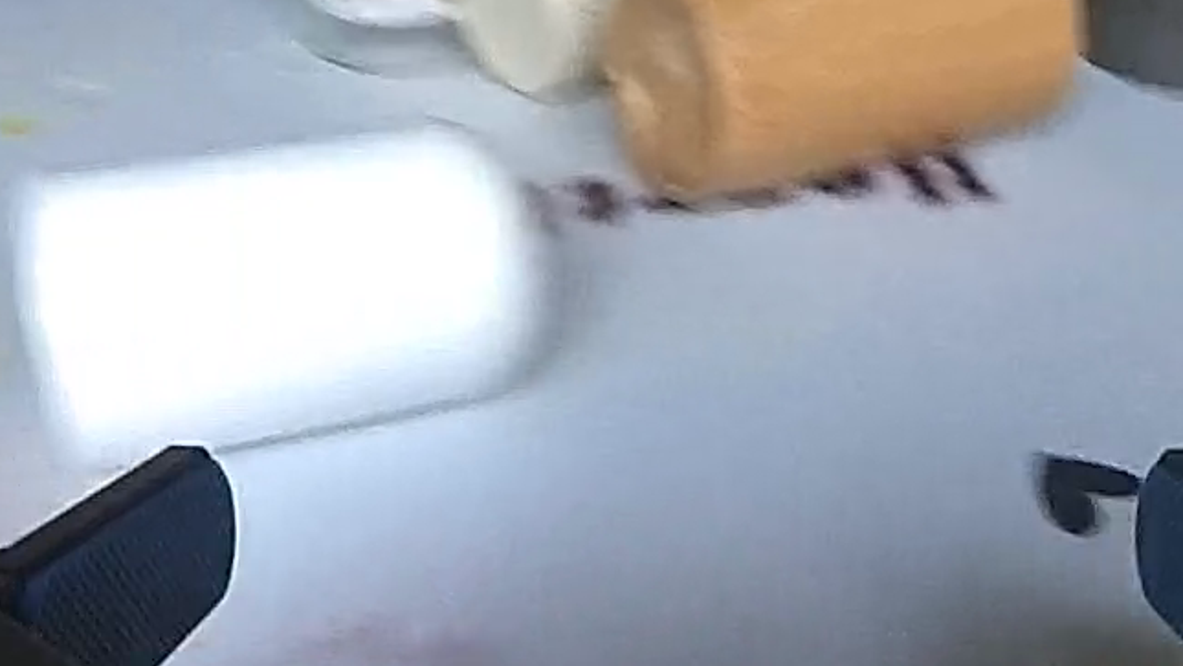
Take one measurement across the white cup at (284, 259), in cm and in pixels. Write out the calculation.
True size ~ 6.1 cm
Edges: (269, 148), (309, 437)
Size in pixels = sqrt((309 - 269)**2 + (437 - 148)**2) = 292 px
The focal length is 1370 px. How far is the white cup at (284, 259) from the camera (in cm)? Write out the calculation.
Distance from the camera = focal length * true size / size in pixels = 1370 * 6.1 / 292 = 28.6 cm
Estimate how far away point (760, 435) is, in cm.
29.1
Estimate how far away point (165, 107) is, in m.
0.42
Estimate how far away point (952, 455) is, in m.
0.29
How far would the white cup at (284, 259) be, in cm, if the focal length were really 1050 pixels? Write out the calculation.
Distance from the camera = focal length * true size / size in pixels = 1050 * 6.1 / 292 = 21.9 cm
